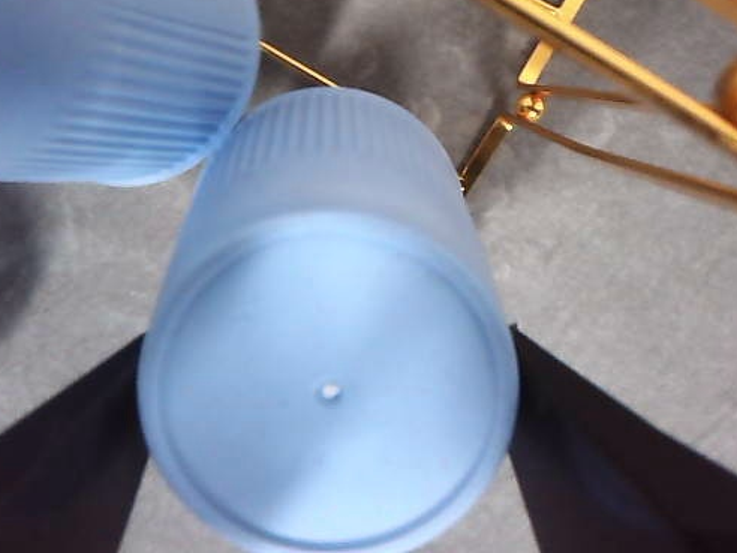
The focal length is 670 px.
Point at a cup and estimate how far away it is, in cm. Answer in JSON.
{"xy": [328, 387], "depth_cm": 9.9}
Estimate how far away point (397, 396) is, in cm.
9.9
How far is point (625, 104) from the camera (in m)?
0.216
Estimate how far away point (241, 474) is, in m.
0.102
